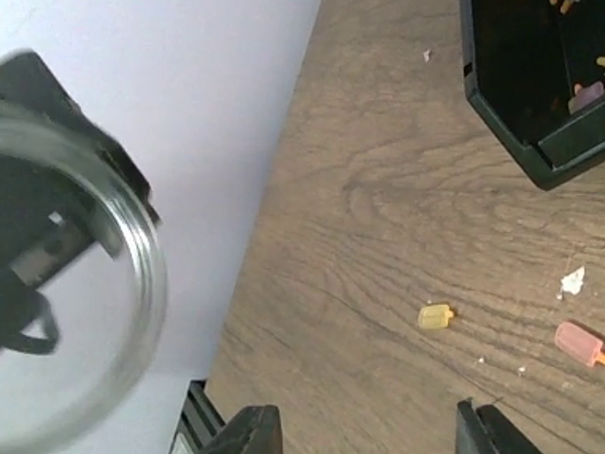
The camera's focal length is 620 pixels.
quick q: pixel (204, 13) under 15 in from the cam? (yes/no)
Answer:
no
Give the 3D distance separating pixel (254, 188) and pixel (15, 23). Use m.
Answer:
The distance is about 0.332 m.
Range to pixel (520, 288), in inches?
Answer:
Close to 14.1 in.
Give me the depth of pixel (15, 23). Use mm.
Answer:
The depth is 701 mm.
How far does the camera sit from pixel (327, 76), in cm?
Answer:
69.1 cm from the camera.
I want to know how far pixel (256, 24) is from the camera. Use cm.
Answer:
About 80.5 cm.
